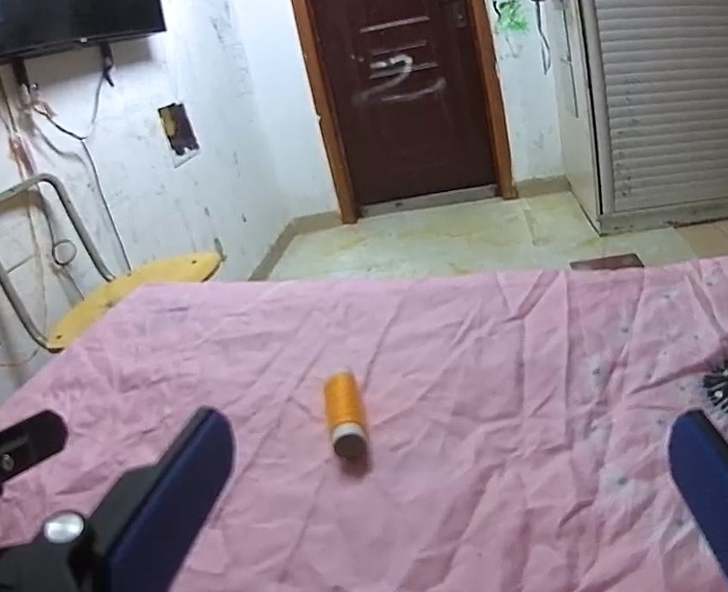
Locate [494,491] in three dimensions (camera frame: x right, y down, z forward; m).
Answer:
(0.050, 0.079, 0.199)

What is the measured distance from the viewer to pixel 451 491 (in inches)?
8.09

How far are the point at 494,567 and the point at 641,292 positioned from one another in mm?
194

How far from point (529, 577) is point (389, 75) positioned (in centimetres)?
256.7

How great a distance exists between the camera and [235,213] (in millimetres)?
2235

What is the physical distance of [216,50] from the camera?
2125mm

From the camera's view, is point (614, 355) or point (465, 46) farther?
point (465, 46)

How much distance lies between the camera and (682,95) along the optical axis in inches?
64.93

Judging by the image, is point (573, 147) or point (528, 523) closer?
point (528, 523)

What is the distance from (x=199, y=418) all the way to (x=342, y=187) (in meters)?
2.652

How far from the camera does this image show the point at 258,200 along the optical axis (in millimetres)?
2487

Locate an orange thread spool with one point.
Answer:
[341,408]

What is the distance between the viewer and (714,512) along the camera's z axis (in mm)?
78

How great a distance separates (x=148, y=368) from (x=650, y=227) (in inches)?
81.67

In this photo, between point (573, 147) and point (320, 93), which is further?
point (320, 93)

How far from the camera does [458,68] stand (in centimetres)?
237.4

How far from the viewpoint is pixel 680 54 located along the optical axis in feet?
5.159

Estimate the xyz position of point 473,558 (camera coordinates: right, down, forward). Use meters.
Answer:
(0.037, 0.096, 0.174)
